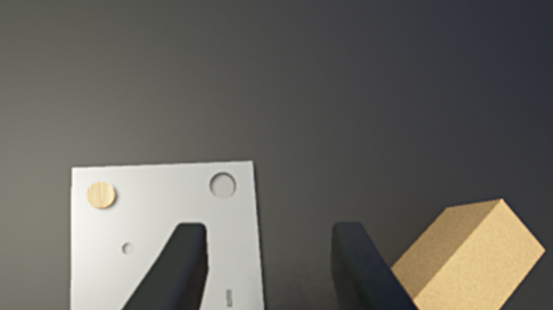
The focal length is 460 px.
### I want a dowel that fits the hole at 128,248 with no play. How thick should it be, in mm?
10

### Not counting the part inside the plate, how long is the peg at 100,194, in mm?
10

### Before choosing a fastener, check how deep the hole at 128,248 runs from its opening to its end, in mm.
7

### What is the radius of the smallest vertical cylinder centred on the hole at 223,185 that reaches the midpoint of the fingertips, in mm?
59

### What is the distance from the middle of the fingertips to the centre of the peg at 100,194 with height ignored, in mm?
88

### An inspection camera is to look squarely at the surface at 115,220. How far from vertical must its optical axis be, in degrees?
0

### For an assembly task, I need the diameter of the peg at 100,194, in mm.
21

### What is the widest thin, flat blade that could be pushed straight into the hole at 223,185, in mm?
23

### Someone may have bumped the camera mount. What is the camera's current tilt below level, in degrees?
71

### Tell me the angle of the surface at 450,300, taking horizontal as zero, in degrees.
0

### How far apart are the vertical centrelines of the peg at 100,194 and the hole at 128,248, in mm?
46

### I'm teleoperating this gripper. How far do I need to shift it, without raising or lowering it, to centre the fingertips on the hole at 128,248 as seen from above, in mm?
54

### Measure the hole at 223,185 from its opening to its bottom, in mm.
12

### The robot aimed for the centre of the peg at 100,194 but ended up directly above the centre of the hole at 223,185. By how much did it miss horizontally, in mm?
97

